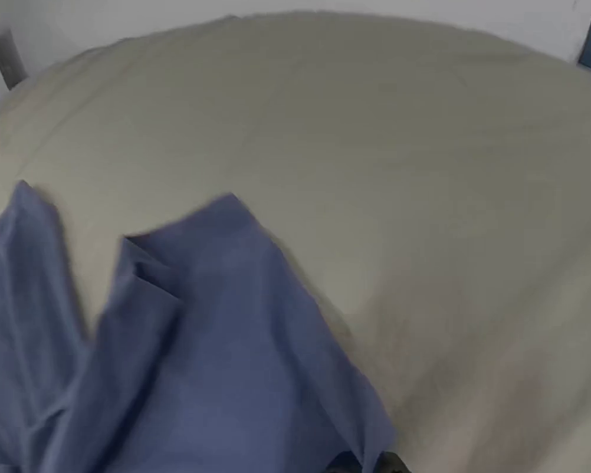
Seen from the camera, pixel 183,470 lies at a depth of 11.5 cm.
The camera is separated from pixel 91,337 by 16.1 cm.
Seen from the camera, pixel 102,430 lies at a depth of 12.6 cm.
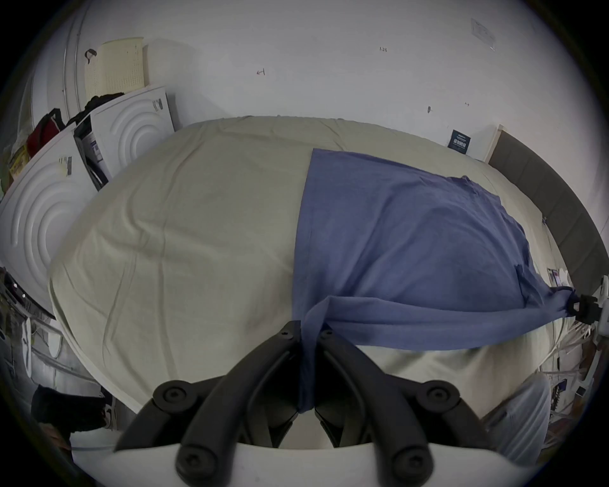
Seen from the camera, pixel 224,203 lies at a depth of 25.3 cm.
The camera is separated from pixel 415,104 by 67.8 cm.
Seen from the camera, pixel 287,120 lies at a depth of 58.9 cm.
